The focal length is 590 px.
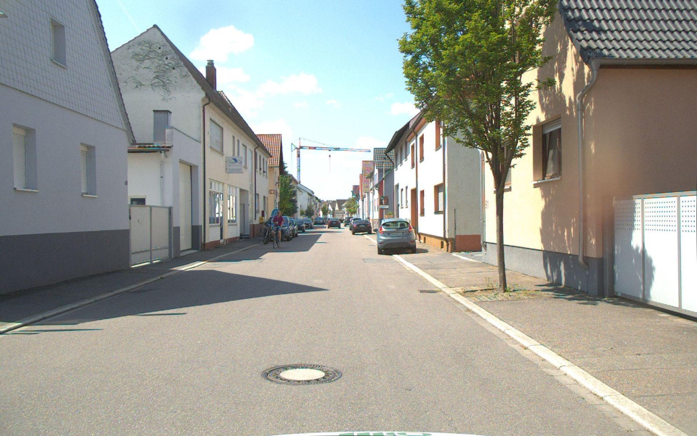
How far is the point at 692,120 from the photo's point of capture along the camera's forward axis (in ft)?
35.8

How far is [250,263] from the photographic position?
65.8 feet

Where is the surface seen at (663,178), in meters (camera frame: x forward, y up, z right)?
(10.91, 0.64, 5.75)

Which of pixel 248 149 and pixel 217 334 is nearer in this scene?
pixel 217 334

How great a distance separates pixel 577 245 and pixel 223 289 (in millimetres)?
7502

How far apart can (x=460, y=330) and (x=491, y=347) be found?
42.3 inches

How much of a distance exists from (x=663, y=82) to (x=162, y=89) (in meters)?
22.3

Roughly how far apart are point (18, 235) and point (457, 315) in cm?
899

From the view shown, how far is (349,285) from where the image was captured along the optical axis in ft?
44.9

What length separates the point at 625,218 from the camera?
10290mm

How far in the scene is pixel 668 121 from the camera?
10.9 m

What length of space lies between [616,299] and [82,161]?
1305cm

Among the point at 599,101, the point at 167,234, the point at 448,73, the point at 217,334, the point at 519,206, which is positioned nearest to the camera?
the point at 217,334

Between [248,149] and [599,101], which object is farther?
[248,149]

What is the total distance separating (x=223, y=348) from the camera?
6839 millimetres

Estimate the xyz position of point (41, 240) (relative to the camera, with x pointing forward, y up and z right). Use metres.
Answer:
(12.87, -0.55, -6.86)

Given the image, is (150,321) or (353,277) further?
(353,277)

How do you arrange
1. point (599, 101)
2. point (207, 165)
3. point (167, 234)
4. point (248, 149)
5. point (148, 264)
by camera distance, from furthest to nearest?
point (248, 149) → point (207, 165) → point (167, 234) → point (148, 264) → point (599, 101)

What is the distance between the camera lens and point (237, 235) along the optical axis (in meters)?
37.4

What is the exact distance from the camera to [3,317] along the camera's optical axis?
9230 mm

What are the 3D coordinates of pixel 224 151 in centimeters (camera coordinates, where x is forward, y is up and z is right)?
(3333, 342, -735)

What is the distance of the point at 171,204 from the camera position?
22455mm

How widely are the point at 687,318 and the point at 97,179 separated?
1393 centimetres
